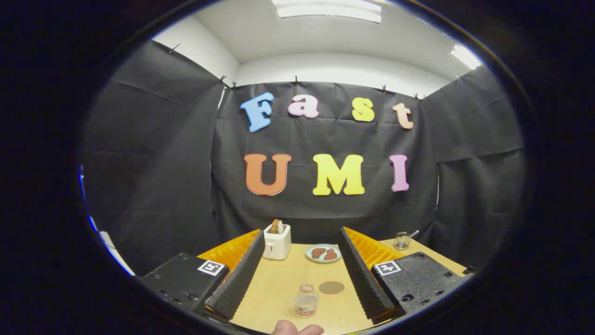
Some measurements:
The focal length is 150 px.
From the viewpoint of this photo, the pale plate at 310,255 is 69 cm away.
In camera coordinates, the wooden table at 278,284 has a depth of 45 cm.
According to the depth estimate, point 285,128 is 104 cm from the camera.
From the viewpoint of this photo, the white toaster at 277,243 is 63 cm away.
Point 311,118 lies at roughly 105 cm from the camera.
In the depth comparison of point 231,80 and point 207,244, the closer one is point 207,244.
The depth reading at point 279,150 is 101 cm.
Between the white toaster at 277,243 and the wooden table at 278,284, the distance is 23 cm.
